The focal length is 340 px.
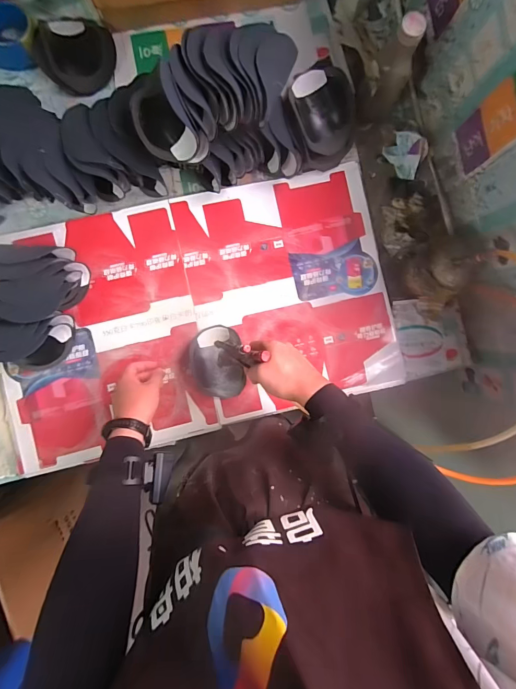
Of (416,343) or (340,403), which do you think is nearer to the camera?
(340,403)

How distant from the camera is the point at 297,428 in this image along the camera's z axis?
486 millimetres

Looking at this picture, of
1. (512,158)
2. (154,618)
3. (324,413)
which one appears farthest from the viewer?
(512,158)

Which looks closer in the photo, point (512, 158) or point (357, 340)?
point (512, 158)

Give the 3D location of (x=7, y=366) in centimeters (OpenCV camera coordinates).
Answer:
(-49.0, 4.2, 68.8)

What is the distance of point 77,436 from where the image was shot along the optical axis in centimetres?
69.1

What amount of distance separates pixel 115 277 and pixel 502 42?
76.4 centimetres

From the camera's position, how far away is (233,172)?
65.4cm

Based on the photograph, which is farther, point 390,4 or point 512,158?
point 390,4

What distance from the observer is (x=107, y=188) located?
0.671 metres

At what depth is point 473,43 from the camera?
22.07 inches

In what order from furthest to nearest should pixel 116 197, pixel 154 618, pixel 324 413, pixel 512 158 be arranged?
pixel 116 197
pixel 512 158
pixel 324 413
pixel 154 618

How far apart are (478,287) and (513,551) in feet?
1.836

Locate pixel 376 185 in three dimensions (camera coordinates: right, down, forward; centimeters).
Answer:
(25.6, -34.2, 72.0)

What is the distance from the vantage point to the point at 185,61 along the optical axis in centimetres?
51.7

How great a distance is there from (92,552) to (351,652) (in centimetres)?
31.4

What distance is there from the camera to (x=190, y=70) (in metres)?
0.524

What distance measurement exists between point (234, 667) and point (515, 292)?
66.9 cm

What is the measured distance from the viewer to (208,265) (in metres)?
0.703

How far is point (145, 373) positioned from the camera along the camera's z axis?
2.029ft

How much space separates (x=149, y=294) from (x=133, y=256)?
0.272 ft

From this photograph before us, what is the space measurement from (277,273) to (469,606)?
577 mm

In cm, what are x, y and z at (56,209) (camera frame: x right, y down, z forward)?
(-40.6, -27.3, 69.5)
